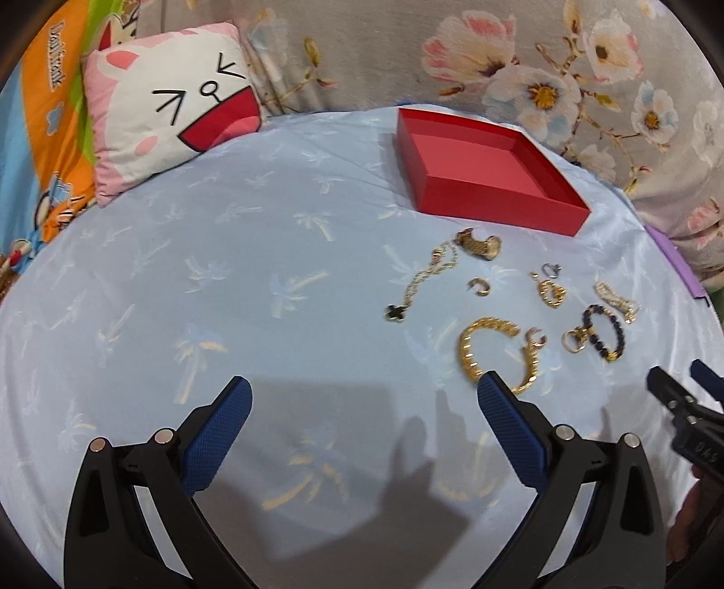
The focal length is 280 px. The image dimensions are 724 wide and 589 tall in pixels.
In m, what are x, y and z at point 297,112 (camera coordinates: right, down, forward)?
(-0.143, -0.403, 0.513)

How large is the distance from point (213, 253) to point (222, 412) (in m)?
0.173

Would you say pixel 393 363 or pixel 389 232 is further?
pixel 389 232

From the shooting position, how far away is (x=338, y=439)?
128 millimetres

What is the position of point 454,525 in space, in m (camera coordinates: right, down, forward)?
(0.046, 0.115, 0.097)

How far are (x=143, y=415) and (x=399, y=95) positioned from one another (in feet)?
2.074

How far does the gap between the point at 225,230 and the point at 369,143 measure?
0.287 metres

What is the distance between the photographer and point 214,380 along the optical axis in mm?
141

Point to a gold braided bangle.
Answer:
(479, 349)

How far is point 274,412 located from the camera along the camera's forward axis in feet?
0.440

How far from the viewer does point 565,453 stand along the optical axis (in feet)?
0.173

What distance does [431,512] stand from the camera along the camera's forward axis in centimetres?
10.2

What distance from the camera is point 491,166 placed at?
1.244 ft

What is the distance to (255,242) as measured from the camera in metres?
0.229

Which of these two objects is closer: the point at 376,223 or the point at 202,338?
the point at 202,338

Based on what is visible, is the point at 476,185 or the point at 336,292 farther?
the point at 476,185

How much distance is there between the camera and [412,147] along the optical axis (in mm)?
298

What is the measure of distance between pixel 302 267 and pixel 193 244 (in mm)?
114
